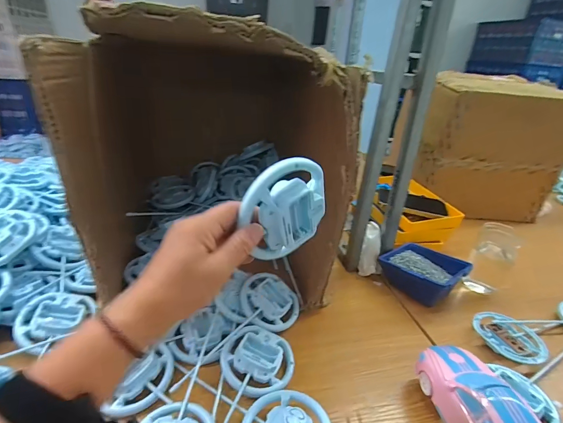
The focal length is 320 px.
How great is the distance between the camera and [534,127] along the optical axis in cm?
79.4

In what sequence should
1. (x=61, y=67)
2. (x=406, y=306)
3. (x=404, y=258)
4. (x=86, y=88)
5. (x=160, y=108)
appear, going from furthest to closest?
(x=160, y=108)
(x=404, y=258)
(x=406, y=306)
(x=86, y=88)
(x=61, y=67)

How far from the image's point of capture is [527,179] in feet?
2.92

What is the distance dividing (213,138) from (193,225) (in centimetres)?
63.6

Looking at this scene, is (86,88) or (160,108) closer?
(86,88)

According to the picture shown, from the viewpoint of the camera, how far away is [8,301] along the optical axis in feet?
1.63

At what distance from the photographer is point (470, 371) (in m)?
0.40

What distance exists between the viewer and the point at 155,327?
23.2 cm

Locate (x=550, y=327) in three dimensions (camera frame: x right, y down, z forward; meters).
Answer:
(0.495, 0.213, 0.591)

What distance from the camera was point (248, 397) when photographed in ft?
1.40

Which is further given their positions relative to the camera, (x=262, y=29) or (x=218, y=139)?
(x=218, y=139)

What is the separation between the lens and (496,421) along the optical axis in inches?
13.04

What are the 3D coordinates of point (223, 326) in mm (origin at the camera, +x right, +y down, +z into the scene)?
(-91, 181, 508)

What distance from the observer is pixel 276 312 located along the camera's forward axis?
1.743ft

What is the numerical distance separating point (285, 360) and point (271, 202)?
0.986ft

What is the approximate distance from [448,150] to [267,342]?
26.86 inches

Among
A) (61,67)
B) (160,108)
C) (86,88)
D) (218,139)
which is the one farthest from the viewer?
(218,139)

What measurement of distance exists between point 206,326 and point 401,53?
1.729 ft

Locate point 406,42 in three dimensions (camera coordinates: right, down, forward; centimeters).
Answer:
(19.4, -26.1, 49.7)

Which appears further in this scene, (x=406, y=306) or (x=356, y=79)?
(x=406, y=306)

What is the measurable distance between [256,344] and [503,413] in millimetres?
301

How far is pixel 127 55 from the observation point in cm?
66.3

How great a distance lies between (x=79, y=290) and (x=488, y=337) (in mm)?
696
